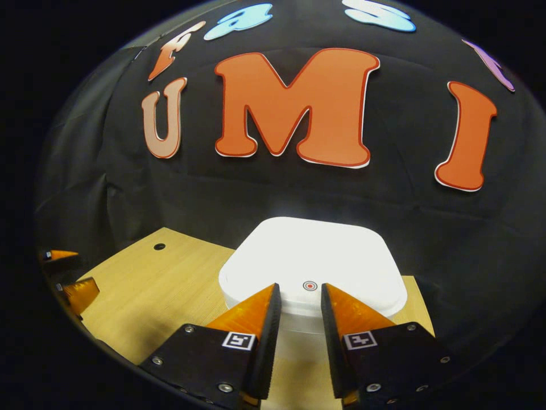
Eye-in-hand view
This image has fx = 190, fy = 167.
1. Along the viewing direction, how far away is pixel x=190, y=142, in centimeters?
41.2
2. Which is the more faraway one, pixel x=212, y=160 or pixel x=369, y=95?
pixel x=212, y=160
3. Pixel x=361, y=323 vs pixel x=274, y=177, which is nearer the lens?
pixel x=361, y=323
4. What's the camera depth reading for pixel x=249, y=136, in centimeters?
34.3
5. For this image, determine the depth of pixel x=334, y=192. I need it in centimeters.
33.1
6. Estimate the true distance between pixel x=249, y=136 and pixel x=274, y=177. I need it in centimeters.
10.9
